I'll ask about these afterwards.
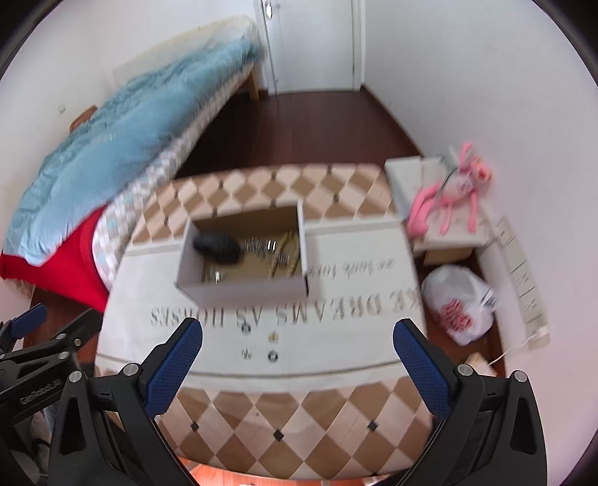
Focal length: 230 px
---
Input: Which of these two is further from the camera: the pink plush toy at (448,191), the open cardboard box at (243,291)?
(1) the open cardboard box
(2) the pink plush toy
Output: 2
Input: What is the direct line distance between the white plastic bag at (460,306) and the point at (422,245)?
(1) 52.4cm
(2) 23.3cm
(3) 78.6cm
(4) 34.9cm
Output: 2
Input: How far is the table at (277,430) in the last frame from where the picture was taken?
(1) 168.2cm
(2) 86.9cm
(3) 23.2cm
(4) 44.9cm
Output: 3
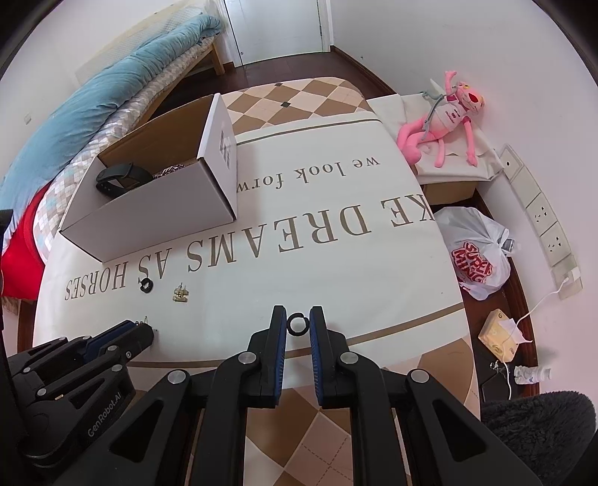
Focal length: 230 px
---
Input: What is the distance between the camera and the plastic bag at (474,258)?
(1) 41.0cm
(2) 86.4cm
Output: 1
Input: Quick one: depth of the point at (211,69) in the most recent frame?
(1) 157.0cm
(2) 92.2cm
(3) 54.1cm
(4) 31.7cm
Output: 1
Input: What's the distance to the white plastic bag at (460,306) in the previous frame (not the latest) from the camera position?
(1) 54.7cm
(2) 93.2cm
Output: 1
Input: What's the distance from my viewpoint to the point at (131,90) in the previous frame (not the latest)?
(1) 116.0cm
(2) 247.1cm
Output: 1
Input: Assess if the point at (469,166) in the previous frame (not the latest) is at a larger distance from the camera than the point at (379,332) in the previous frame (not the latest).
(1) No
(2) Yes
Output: 2
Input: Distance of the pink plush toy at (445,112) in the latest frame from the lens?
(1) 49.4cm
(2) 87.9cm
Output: 1
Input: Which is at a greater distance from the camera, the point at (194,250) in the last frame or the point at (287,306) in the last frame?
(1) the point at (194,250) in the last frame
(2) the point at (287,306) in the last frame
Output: 1
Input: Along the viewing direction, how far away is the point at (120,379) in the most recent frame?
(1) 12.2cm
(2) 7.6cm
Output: 2
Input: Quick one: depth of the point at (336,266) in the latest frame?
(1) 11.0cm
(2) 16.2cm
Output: 2
